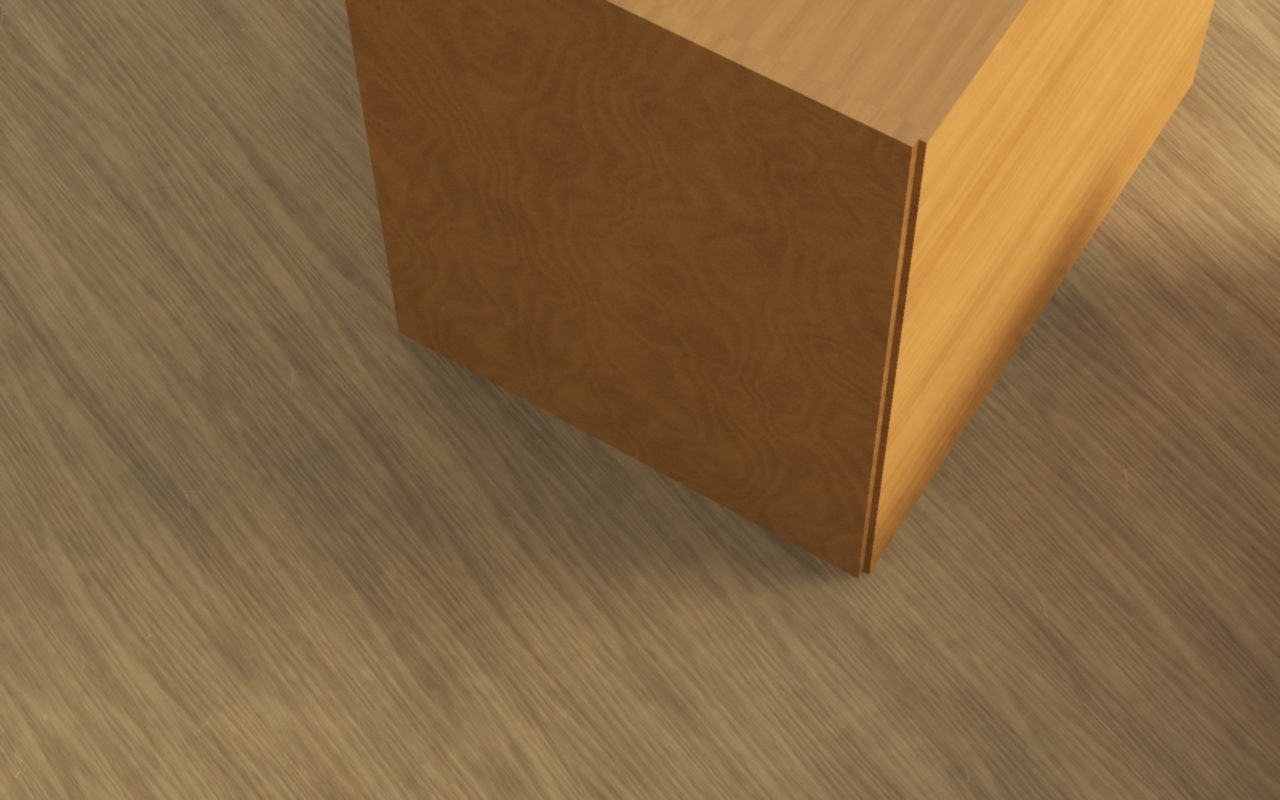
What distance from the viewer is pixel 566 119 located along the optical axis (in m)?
1.09

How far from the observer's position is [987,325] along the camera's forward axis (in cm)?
122.6

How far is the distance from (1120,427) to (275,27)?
508mm

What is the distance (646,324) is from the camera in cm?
118.0

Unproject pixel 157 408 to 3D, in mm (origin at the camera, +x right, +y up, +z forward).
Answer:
(-240, -4, 1308)

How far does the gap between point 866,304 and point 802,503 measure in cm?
18.5

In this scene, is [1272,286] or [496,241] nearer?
[496,241]

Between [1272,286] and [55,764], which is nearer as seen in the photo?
[55,764]

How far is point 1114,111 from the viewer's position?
1.25 metres

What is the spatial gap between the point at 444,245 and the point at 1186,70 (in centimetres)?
41.7

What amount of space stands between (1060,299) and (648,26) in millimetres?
406

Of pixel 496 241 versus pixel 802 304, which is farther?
pixel 496 241

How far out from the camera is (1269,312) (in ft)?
4.37

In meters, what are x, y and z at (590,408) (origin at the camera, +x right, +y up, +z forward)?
(-0.024, -0.004, 1.275)

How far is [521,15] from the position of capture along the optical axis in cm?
104.6

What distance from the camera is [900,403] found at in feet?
3.73

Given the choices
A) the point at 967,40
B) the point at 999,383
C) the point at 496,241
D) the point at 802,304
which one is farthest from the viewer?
the point at 999,383

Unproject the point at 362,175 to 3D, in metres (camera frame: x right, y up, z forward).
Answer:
(-0.146, 0.118, 1.383)

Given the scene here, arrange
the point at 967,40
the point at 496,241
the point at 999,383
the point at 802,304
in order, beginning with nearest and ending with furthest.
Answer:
the point at 967,40
the point at 802,304
the point at 496,241
the point at 999,383

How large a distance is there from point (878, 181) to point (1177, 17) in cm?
35.4

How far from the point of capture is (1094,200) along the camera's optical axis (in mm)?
1317

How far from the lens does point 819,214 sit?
103.4cm

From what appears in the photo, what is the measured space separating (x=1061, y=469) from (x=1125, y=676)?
0.373 ft
